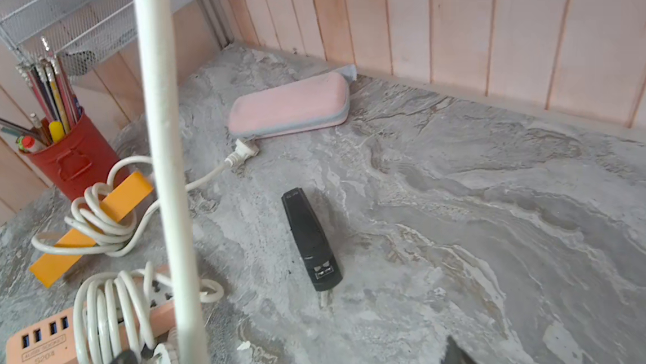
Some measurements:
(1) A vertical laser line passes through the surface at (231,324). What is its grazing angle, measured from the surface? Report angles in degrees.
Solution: 90 degrees.
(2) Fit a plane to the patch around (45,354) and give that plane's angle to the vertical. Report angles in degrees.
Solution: 72 degrees.
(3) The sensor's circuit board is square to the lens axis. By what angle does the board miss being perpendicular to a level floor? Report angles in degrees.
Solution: 46 degrees.
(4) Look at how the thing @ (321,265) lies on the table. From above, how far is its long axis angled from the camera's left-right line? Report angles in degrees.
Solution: 69 degrees.
